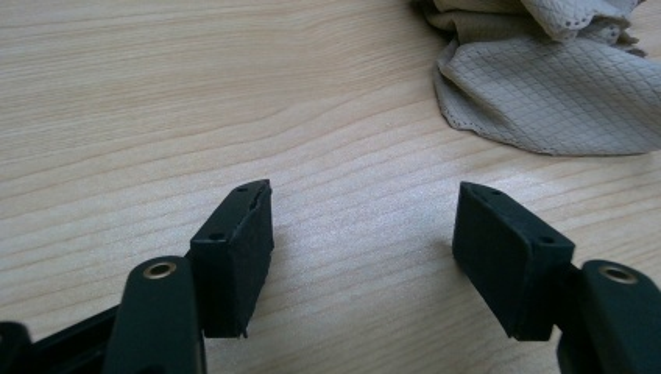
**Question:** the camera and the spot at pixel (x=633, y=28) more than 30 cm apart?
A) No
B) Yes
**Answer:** A

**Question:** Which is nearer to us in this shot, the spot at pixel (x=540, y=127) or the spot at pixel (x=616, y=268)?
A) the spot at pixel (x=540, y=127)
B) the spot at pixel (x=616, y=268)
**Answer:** B

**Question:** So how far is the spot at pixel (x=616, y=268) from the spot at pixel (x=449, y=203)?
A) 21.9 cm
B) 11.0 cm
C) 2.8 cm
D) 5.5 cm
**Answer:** D

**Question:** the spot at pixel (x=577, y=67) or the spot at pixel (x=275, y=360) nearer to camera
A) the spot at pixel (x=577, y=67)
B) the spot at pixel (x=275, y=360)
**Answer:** B

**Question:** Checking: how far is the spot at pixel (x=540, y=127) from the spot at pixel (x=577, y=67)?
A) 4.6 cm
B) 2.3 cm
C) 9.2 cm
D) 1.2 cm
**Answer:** B

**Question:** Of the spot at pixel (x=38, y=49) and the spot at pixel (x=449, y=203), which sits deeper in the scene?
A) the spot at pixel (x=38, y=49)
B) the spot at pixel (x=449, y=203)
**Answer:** A

